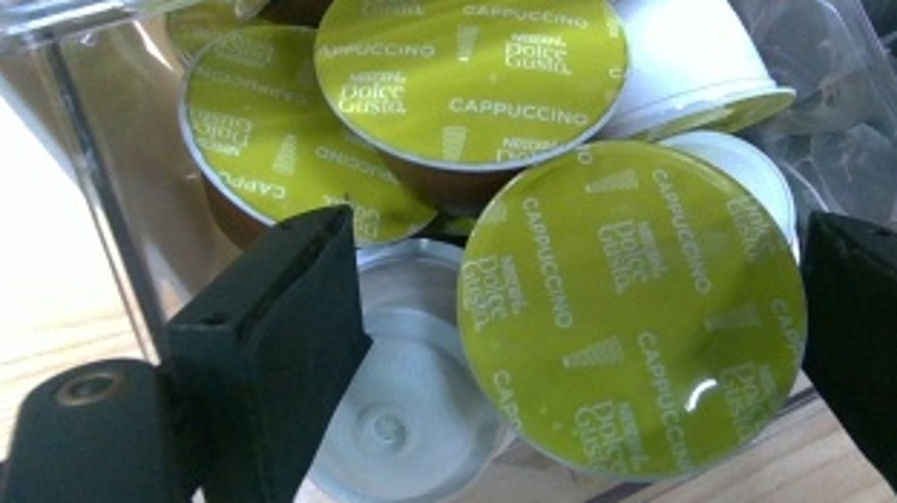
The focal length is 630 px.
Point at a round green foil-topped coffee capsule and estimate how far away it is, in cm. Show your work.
Position in the image: (472, 53)
Edge pixels: (317, 57), (625, 57)
Apparent span = 625 - 317 = 308 px
Real span ~ 5.2 cm
Depth = focal length * real span / apparent span = 630 * 5.2 / 308 = 10.6 cm
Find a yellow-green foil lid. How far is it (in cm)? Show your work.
Position in the image: (633, 294)
Edge pixels: (508, 187), (754, 433)
Apparent span = sqrt((754 - 508)**2 + (433 - 187)**2) = 348 px
Real span ~ 5.2 cm
Depth = focal length * real span / apparent span = 630 * 5.2 / 348 = 9.4 cm
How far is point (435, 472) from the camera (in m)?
0.10
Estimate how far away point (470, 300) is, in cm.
9.3
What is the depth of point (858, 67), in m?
0.14
